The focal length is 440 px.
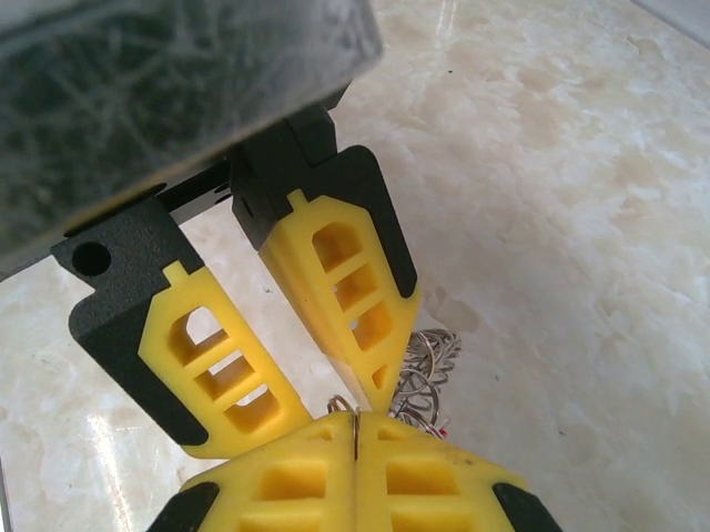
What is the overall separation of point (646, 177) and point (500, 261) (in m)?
0.163

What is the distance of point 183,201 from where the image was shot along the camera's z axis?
119 millimetres

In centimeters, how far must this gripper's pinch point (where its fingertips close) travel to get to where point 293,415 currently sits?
1.7

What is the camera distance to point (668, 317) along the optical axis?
0.299 metres

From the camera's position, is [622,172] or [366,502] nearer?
[366,502]

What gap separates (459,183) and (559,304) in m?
0.123

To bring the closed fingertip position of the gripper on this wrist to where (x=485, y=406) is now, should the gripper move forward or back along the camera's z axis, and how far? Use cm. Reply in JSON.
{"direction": "forward", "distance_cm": 17.2}

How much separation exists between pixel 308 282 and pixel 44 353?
0.264m

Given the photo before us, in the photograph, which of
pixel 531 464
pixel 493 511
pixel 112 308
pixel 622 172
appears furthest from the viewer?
pixel 622 172

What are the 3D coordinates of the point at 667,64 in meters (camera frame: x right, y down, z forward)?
(0.322, -0.213, 0.445)

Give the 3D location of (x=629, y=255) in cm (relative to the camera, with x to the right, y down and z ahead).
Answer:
(20.6, -1.1, 32.4)

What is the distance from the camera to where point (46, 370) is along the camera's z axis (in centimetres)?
27.0

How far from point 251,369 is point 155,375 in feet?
0.064

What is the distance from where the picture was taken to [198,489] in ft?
0.208

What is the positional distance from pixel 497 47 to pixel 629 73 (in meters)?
0.134

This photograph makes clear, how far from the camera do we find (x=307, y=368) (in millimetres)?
275

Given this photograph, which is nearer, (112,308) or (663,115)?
(112,308)

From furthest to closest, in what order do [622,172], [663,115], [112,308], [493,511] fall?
[663,115], [622,172], [112,308], [493,511]

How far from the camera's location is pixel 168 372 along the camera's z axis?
3.41 inches

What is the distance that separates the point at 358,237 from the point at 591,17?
0.547 m

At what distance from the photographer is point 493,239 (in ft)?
1.079

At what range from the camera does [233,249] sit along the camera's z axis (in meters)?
0.319

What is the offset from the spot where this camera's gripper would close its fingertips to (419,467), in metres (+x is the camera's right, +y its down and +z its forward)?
(0.010, -0.003, -0.022)

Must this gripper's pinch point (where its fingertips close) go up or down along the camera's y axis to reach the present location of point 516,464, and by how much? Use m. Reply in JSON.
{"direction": "down", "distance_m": 0.076}

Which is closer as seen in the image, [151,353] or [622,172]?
[151,353]

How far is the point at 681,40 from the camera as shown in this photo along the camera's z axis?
0.468 m

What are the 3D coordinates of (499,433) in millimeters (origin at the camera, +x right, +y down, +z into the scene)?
(86, 97, 257)
